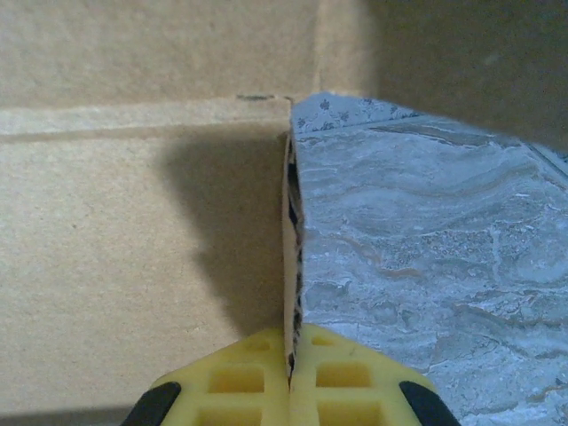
Input: How far is the point at (x=182, y=324) from me, looking through this camera? No need to be exact.
Output: Roughly 4 inches.
Input: How far does the brown paper box @ (x=133, y=266) sit from the point at (x=520, y=309)? No need to be exact.
Output: Roughly 10 inches.
Input: Ranking the point at (x=178, y=114) and the brown paper box @ (x=133, y=266) by distance from the camera, which comes out farther?
Output: The brown paper box @ (x=133, y=266).
Input: How far is the point at (x=524, y=240) from the point at (x=139, y=221)? No need to be exact.
Output: Roughly 12 inches.
Input: depth of the point at (x=212, y=366)
No need to be exact.
Output: Roughly 3 inches.
